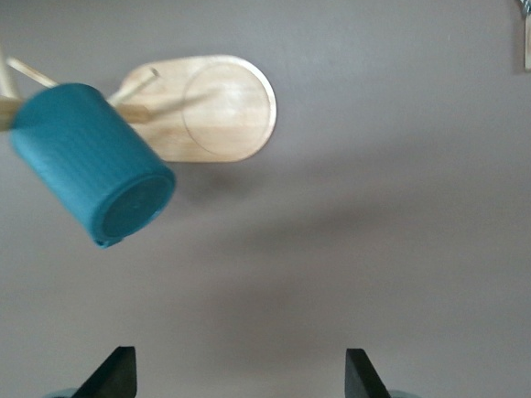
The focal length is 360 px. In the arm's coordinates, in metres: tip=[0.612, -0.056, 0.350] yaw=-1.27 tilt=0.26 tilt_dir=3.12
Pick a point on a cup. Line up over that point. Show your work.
Cup: at (93, 177)
Where the gripper would land: (278, 182)
Gap right in the image ≈ -0.118 m
Gap up in the image ≈ 0.062 m
Image right, in the arm's axes = (cos(yaw), sin(yaw)) = (cos(-1.27), sin(-1.27)) = (0.296, -0.955)
Image up, in the arm's axes = (-sin(yaw), cos(yaw)) = (0.955, 0.296)
Move = gap right · image right + gap up · image up = -0.118 · (0.296, -0.955) + 0.062 · (0.955, 0.296) = (0.024, 0.131) m
New position = tip + move = (0.612, -0.056) + (0.024, 0.131) = (0.636, 0.075) m
Distance to move = √(0.024² + 0.131²) = 0.133 m
Lined up to begin with (within 0.02 m)? 0.133 ≥ 0.02, so no
